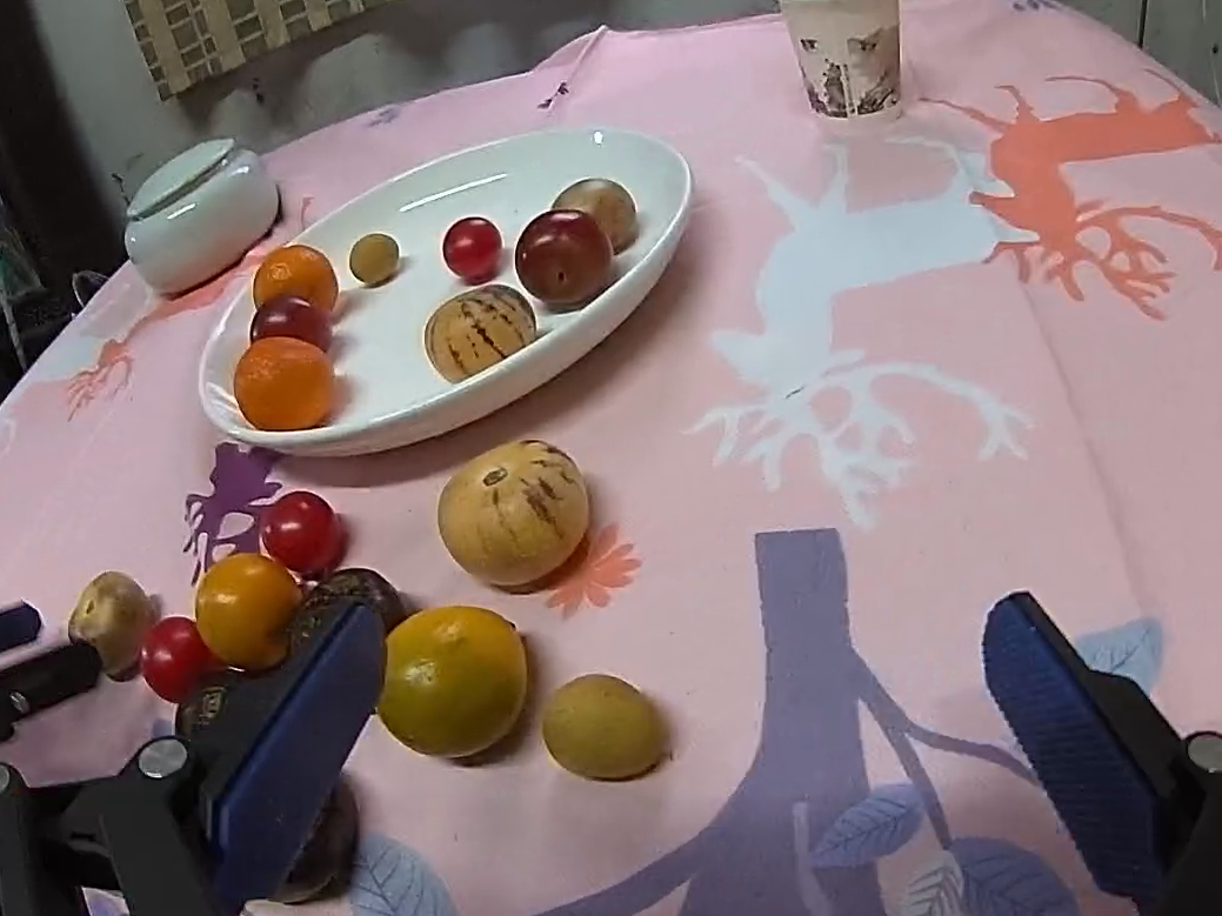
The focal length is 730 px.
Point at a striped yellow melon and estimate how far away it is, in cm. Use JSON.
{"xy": [473, 327], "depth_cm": 24.5}
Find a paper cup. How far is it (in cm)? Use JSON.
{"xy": [846, 19], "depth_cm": 33.3}
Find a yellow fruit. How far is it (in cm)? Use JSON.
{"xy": [453, 694], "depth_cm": 15.2}
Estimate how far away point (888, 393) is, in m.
0.228
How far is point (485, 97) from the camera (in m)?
0.580
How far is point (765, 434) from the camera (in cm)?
23.1
